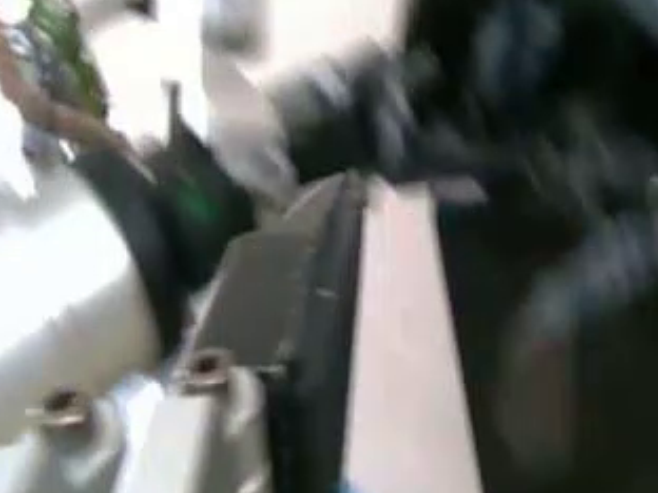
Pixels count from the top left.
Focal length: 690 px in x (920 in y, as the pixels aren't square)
Q1. Say the depth of point 431,344. [cm] Roughly is fine. Answer in a sentence.
A1. The scene depth at point 431,344 is 58 cm.

Q2. How far does the camera sit from point 374,403? [cm] Roughly is fine. Answer in a sentence.
A2. In this image, the depth of point 374,403 is roughly 65 cm.

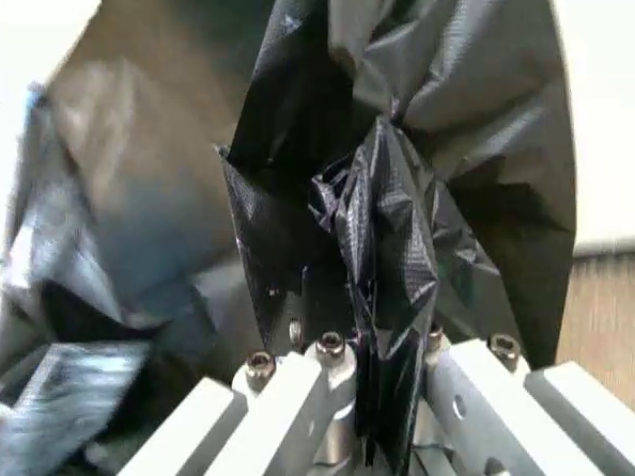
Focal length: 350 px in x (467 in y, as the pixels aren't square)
Q3. Say the depth of point 582,86. [cm] Roughly is fine. Answer in a sentence.
A3. The scene depth at point 582,86 is 41 cm.

Q4. How far does the camera sit from point 591,266? [cm] Roughly is fine. Answer in a sentence.
A4. In this image, the depth of point 591,266 is roughly 60 cm.

